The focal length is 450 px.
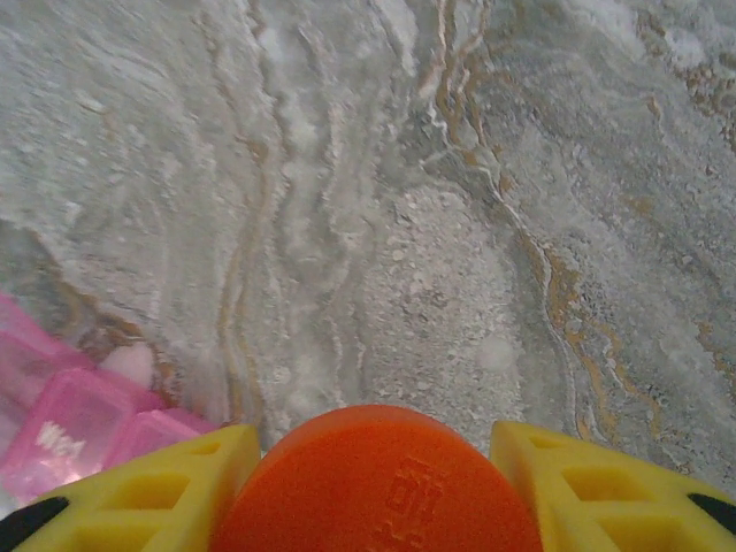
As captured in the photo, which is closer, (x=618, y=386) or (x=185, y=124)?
(x=618, y=386)

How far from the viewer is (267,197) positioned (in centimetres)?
16.5

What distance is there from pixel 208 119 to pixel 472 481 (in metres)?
0.158

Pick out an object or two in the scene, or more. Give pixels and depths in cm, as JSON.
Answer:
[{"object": "cap", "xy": [380, 484], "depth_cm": 6.6}]

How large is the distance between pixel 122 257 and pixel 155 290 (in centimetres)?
1.8

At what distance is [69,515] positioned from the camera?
0.198ft

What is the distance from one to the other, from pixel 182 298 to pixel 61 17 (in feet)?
0.422

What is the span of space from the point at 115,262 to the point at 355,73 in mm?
115

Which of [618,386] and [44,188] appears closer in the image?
[618,386]

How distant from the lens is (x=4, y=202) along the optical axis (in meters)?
0.169

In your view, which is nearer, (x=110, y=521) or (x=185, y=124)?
(x=110, y=521)

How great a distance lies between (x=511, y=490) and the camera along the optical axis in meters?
0.068

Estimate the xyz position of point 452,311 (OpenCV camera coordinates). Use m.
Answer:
(0.029, 0.012, 0.156)

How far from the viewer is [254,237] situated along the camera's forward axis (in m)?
0.163

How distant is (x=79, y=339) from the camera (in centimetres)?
16.0

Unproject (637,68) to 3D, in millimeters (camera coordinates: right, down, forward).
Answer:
(101, -78, 167)

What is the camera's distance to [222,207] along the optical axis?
166 millimetres

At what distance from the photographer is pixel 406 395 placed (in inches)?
5.99
